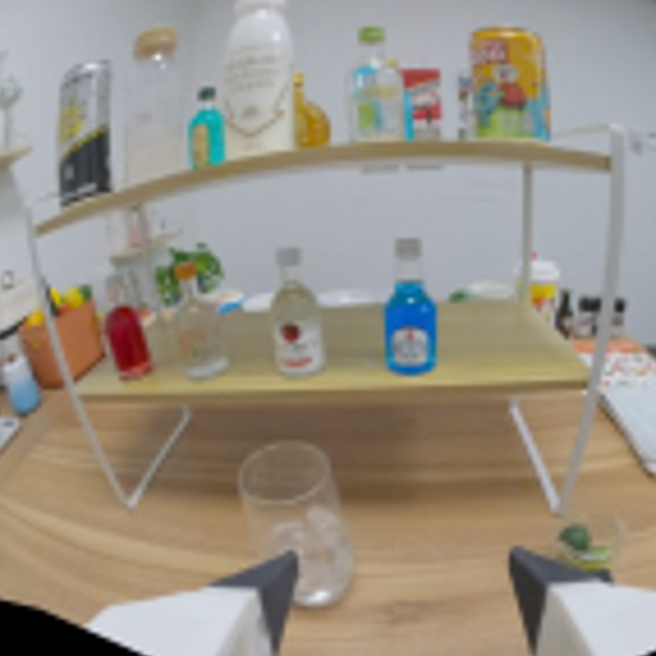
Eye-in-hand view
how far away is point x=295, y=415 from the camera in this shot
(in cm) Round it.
55 cm.
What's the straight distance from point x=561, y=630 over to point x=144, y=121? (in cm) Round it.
37 cm.
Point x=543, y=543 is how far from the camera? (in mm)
287 mm.
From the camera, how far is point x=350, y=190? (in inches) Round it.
78 in.
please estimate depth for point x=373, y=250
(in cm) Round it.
209 cm.
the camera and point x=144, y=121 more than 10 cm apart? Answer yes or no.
Yes.
